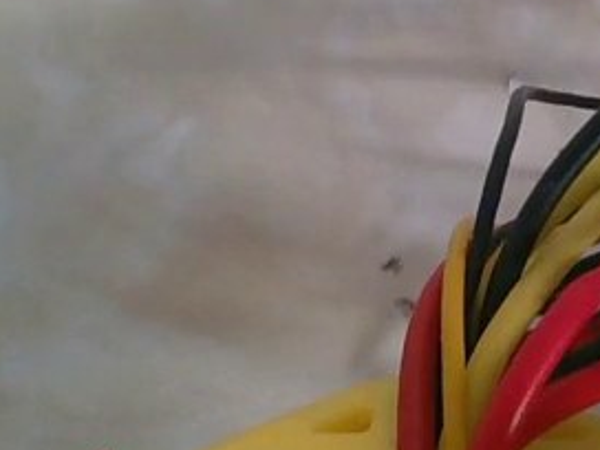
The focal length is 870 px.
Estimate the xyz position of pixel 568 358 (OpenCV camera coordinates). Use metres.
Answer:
(0.023, 0.011, 0.073)

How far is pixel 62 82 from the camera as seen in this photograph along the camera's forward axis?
0.151 m

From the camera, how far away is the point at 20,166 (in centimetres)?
14.8

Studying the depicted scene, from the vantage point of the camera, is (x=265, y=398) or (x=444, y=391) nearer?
(x=444, y=391)

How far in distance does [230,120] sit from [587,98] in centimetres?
8.6

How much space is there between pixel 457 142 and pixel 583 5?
52mm

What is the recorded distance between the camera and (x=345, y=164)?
0.168 meters

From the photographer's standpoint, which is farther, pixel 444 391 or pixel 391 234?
pixel 391 234

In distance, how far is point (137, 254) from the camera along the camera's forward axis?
0.153m

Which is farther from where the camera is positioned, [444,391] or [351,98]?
[351,98]

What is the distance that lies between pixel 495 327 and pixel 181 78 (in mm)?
99

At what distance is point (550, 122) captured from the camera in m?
0.188

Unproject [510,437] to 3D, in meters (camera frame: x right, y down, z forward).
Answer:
(0.017, 0.017, 0.069)

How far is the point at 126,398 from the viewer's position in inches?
5.89

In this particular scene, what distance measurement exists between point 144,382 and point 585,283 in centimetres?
9.5

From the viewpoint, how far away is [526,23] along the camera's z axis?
18.9cm

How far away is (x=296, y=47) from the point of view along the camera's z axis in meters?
0.168

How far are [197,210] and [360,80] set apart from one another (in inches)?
1.65

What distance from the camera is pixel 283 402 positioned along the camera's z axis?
0.521ft

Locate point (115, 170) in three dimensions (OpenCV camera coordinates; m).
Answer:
(-0.030, -0.009, 0.153)

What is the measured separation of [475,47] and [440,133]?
0.073ft
